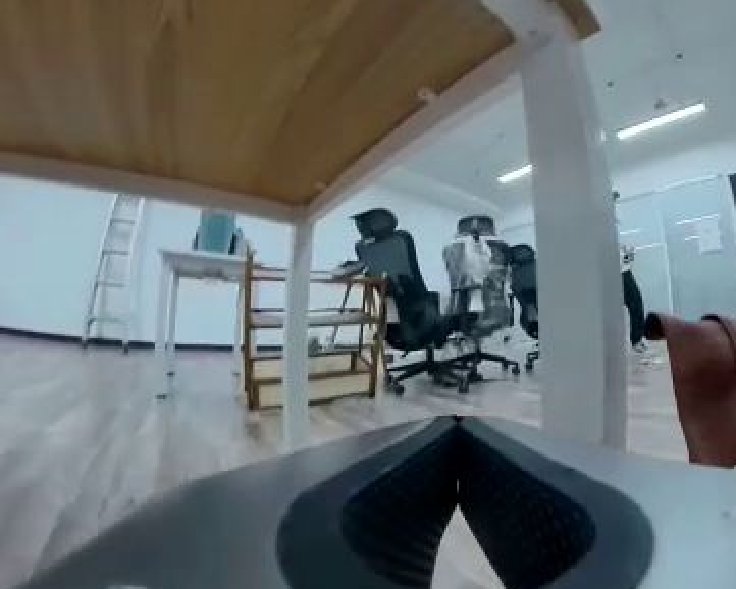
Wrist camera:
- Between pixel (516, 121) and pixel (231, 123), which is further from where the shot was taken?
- Pixel (516, 121).
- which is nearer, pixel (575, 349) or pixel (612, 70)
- Pixel (575, 349).
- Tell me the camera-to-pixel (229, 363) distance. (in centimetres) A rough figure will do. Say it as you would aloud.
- Two hundred ninety-three centimetres.
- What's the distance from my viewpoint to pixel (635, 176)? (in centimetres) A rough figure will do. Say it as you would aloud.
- Three hundred fifty-five centimetres.
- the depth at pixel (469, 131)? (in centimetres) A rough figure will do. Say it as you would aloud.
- Four hundred seventy-four centimetres.
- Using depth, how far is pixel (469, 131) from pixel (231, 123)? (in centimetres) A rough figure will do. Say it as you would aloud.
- Five hundred thirty-seven centimetres.
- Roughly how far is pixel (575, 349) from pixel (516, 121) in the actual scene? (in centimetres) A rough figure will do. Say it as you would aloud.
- Five hundred forty-nine centimetres.
